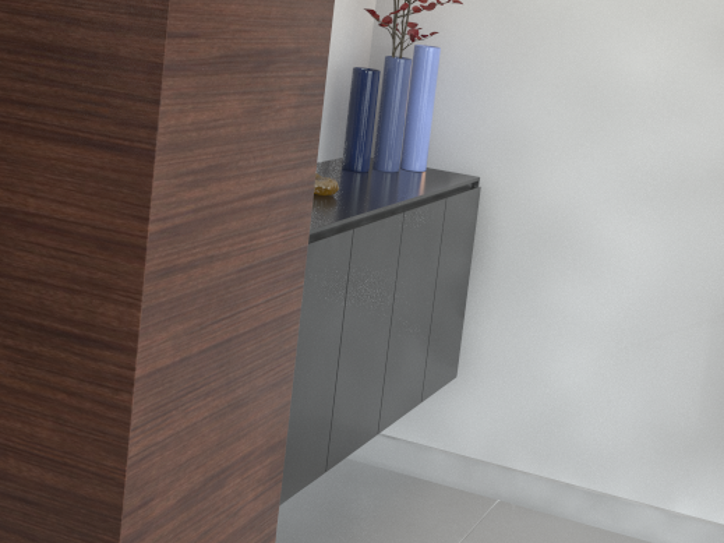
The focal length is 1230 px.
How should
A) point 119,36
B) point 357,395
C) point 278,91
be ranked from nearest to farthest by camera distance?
point 119,36 < point 278,91 < point 357,395

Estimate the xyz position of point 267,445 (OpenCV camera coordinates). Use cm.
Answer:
(-18, 33, 243)

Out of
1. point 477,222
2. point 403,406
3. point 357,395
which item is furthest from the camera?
point 477,222

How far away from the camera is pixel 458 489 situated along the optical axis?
3655mm

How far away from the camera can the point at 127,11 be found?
1843 millimetres

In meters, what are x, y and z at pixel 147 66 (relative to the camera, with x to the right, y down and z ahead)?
(-0.32, -0.31, 1.84)

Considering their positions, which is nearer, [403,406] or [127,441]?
[127,441]

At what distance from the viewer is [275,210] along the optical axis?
226cm

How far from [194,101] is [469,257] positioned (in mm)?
1654

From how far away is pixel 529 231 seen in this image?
11.3 ft

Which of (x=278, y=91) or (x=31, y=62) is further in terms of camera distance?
(x=278, y=91)

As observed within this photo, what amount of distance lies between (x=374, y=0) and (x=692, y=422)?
1.47 m

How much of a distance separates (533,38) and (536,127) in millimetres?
247

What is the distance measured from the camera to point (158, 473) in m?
2.07

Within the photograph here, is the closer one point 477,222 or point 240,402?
point 240,402

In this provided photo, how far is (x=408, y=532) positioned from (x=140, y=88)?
183 centimetres

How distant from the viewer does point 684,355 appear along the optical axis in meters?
3.31

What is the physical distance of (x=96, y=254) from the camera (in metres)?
1.94

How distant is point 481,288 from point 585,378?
1.26 ft

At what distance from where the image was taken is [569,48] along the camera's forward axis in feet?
10.8

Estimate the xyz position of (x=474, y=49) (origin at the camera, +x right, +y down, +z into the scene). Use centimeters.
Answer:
(32, -62, 341)

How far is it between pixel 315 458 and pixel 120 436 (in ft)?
2.76

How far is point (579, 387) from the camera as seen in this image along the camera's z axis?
345 cm
